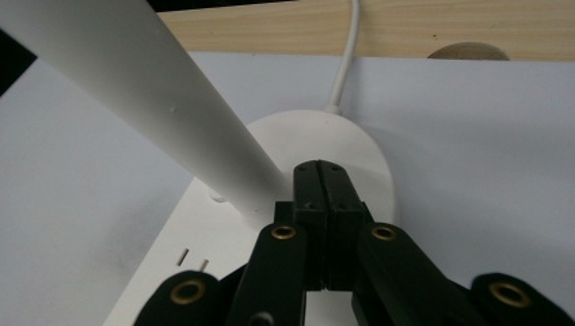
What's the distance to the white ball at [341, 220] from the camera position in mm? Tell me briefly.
I can't spot any white ball.
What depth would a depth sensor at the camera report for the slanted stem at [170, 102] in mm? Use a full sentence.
The range from the camera to the slanted stem at [170, 102] is 67 millimeters.
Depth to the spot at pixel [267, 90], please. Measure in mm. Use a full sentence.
The image puts the spot at pixel [267, 90] at a depth of 205 millimeters.
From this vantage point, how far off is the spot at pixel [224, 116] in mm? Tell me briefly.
The spot at pixel [224, 116] sits 81 millimeters from the camera.
